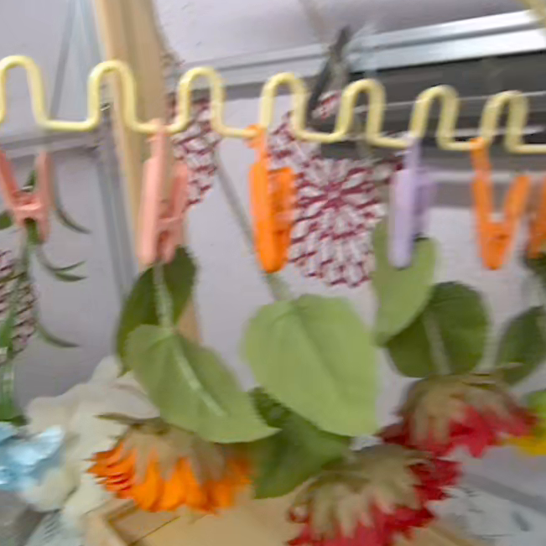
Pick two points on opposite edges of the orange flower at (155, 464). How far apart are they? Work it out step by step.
True span ≈ 8.0 cm
Endpoints: (111, 448), (235, 495)
Apparent span = sqrt((235 - 111)^2 + (495 - 448)^2) = 133 px
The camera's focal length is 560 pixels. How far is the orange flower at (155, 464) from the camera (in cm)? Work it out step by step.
Depth = focal length * true span / apparent span = 560 * 8.0 / 133 = 33.7 cm
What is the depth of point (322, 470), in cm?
34.4
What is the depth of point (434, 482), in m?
0.330
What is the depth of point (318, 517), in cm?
32.7
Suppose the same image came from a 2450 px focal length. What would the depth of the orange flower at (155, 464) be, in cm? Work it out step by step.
Depth = focal length * true span / apparent span = 2450 * 8.0 / 133 = 147.4 cm
